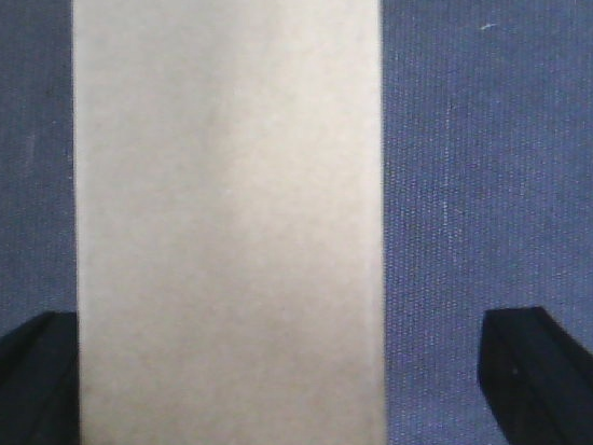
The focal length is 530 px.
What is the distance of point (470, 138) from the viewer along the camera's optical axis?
255 mm

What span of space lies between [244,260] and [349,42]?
39 millimetres

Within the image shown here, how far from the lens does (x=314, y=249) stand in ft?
0.277

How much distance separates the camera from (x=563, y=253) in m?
0.258

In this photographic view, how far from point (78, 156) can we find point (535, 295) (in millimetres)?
233

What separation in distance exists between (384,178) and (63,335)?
172mm

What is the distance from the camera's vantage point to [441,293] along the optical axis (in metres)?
0.258

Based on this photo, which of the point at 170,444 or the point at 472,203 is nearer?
the point at 170,444

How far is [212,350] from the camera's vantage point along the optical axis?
0.275 ft

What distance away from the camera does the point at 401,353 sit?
258 mm

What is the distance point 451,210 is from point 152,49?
19.9 cm

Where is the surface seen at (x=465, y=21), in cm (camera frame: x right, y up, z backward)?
(8.1, 9.7, -25.3)

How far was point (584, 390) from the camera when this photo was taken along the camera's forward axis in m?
0.080

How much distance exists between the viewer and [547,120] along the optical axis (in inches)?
10.06

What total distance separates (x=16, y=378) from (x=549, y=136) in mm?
247

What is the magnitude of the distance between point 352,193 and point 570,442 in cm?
4.4

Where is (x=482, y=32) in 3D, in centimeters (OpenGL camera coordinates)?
(8.9, 9.1, -25.4)

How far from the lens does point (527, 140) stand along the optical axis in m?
0.256

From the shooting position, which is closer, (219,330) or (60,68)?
(219,330)

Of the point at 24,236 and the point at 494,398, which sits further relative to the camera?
the point at 24,236

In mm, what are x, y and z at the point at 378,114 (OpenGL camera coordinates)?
(13, 17, -85)
